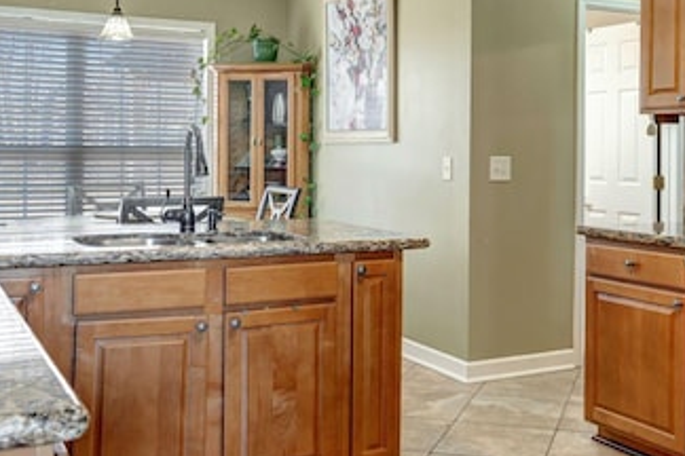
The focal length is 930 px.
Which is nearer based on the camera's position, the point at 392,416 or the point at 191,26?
the point at 392,416

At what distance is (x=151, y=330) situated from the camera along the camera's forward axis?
2725 mm

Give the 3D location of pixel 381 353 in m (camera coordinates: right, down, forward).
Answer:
(0.13, 0.41, 3.03)

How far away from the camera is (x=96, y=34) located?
6.13 meters

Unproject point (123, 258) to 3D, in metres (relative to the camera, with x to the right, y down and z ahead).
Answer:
(-0.61, 0.08, 2.66)

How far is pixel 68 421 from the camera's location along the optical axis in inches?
40.2

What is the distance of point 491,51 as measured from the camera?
4.60m

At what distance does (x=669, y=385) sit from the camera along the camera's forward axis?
314cm

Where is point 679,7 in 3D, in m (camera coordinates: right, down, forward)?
(1.27, -0.83, 3.40)

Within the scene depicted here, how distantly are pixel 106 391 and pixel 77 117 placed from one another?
12.5 ft

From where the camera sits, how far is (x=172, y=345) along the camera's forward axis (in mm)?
2749

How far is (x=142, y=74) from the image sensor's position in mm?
6314

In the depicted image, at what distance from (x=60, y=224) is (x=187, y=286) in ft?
3.53

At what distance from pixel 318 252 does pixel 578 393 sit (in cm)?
206

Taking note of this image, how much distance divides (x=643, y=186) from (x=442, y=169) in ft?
4.01

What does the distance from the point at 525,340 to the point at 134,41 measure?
3.30 metres

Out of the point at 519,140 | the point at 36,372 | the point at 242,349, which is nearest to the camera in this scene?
the point at 36,372

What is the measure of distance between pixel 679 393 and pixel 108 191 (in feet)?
13.8

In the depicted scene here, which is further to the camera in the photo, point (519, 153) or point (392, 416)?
point (519, 153)

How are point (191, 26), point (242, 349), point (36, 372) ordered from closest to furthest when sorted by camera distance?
1. point (36, 372)
2. point (242, 349)
3. point (191, 26)

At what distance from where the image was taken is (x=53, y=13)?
5931 millimetres

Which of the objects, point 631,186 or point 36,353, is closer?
point 36,353

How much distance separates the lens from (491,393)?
441 centimetres
